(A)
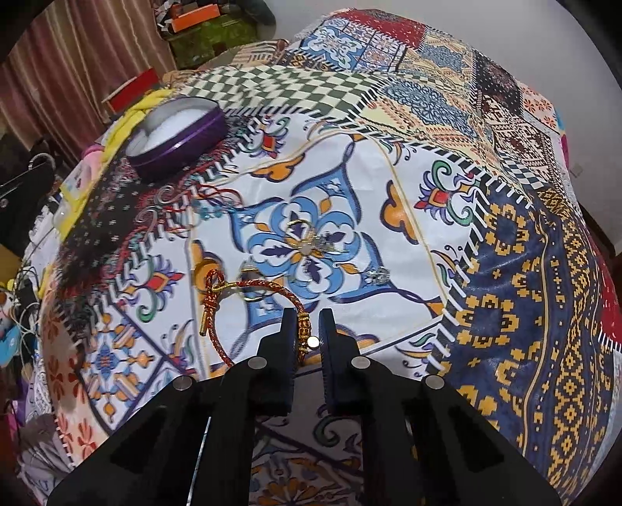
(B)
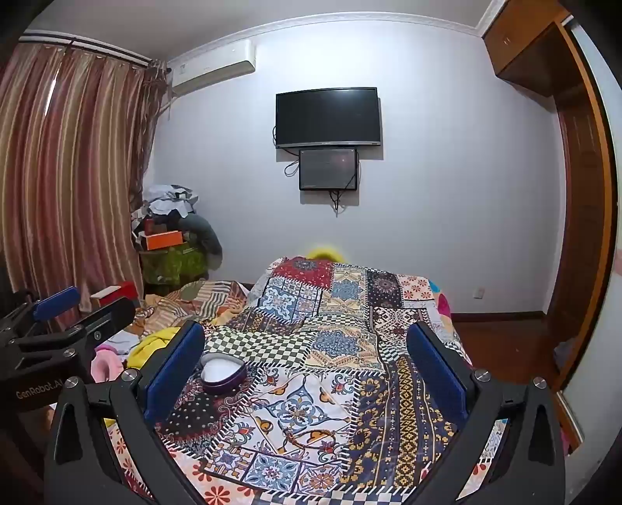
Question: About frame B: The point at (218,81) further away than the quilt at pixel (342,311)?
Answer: yes

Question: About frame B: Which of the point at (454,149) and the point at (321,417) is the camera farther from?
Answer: the point at (454,149)

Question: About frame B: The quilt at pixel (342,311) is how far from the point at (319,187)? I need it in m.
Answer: 1.006 m

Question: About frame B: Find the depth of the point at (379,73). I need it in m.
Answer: 1.302 m

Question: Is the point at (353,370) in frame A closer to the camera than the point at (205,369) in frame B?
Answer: yes

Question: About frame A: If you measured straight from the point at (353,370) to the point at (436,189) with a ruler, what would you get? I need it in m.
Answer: 0.129 m

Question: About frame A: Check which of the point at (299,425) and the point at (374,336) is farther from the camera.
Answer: the point at (374,336)

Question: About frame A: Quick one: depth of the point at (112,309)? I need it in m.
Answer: 0.125 m

